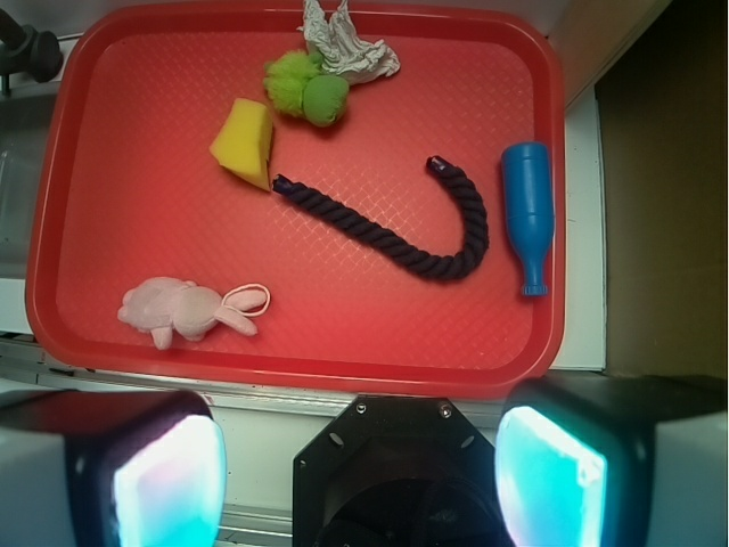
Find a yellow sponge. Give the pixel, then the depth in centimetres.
(245,141), 28 cm
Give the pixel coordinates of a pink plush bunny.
(183,309)
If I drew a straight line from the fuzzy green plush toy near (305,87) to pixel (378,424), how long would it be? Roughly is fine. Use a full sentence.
A string stretched from the fuzzy green plush toy near (305,87) to pixel (378,424) would measure 26 cm.
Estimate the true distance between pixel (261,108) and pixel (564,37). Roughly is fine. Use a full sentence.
A straight line from pixel (261,108) to pixel (564,37) would be 26 cm long.
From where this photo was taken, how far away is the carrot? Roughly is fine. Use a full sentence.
This image doesn't seem to have a carrot in it.
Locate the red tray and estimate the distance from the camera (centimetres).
(343,331), 29 cm
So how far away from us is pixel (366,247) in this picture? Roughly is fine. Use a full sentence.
From the viewpoint of this photo, pixel (366,247) is 30 cm away.
